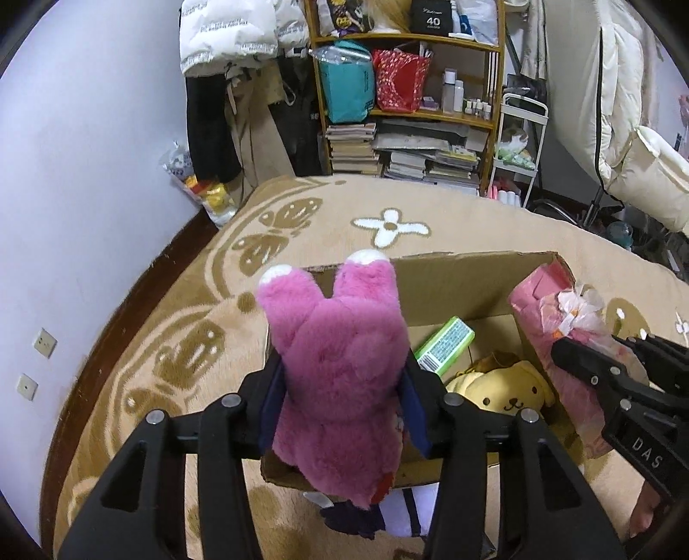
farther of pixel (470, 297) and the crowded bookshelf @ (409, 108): The crowded bookshelf @ (409, 108).
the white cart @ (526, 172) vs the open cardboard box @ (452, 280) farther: The white cart.
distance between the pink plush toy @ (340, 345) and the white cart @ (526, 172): 1.096 m.
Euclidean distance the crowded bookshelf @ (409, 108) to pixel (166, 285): 1.256 m.
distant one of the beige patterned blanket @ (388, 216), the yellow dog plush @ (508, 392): The beige patterned blanket.
